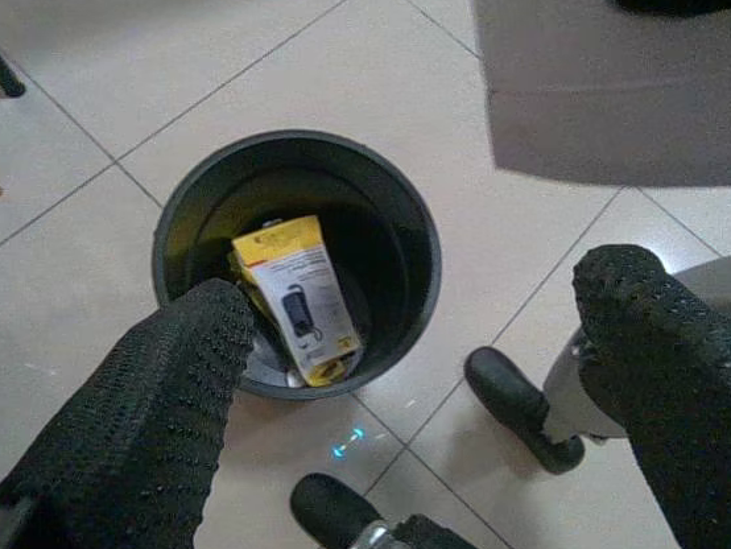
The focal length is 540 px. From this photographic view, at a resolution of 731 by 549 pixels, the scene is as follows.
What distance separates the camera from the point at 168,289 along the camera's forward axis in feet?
1.419

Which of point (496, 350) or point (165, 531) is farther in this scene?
point (496, 350)

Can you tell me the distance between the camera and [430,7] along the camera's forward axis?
2.757 feet

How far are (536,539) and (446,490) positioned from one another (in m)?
0.119

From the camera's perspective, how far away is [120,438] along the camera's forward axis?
0.061 metres

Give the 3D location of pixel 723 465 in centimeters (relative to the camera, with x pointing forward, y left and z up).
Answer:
(6.3, -4.3, -2.3)

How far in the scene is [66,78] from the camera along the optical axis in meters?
0.720

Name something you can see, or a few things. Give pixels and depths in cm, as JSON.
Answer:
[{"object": "yellow packet", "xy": [296, 297], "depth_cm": 60.1}]

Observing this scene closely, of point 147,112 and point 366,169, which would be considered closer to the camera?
point 366,169

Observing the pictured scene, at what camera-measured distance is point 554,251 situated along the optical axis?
736 millimetres

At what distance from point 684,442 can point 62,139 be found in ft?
2.585

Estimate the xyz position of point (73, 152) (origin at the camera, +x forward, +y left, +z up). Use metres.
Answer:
(0.692, 0.379, 0.158)

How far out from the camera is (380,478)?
2.067 feet

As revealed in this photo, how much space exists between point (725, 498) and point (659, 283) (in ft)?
0.102

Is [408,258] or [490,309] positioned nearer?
[408,258]

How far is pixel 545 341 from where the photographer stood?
27.50 inches

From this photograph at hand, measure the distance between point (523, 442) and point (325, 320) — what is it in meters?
0.291

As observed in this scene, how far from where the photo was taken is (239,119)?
0.739m
